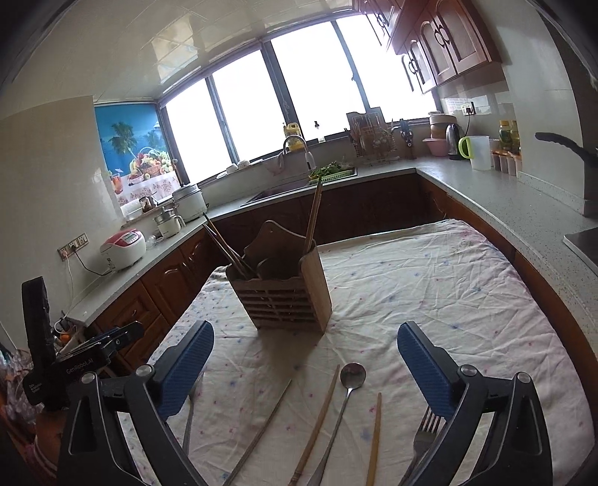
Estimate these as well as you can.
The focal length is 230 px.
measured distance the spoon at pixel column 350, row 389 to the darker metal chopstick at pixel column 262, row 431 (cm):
13
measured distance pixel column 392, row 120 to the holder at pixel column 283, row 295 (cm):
164
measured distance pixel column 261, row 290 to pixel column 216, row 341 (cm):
17
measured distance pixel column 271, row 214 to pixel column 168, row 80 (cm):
198
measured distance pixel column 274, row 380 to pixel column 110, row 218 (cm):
174
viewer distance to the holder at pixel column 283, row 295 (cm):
35
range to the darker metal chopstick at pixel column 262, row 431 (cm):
23
